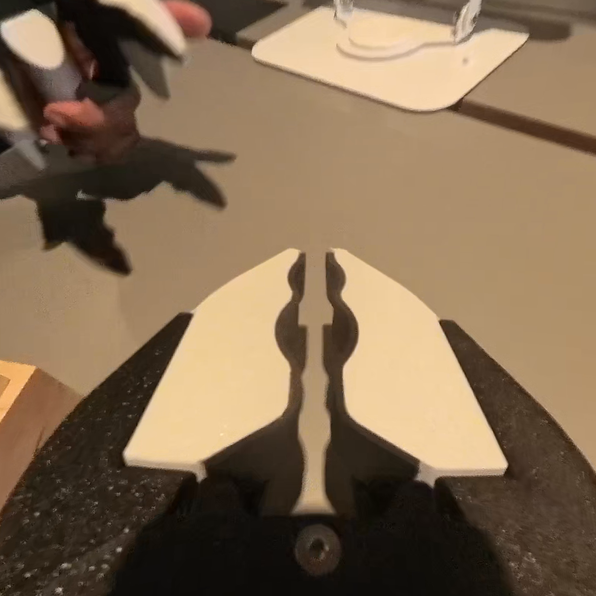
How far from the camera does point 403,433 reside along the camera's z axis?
0.067 m

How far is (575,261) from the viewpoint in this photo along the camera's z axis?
0.639 feet

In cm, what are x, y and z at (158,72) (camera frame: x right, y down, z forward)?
(-7.5, -12.3, 20.7)

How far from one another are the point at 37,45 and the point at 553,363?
299 mm

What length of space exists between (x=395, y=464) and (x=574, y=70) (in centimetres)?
36.7

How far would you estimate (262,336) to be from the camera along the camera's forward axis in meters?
0.088

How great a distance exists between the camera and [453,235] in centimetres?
21.7

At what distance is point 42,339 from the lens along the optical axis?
22.2cm

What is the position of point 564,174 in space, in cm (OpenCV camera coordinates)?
(16.6, -7.7, 22.9)

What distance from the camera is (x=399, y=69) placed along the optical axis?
0.323 m

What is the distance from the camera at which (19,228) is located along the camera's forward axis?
0.281 m

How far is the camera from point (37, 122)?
23.5cm

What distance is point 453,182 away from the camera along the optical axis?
24.0 cm

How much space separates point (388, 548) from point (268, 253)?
19.3cm

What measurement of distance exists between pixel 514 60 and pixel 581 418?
0.991 feet

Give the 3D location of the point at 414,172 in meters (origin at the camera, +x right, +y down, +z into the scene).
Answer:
(0.078, -0.085, 0.251)
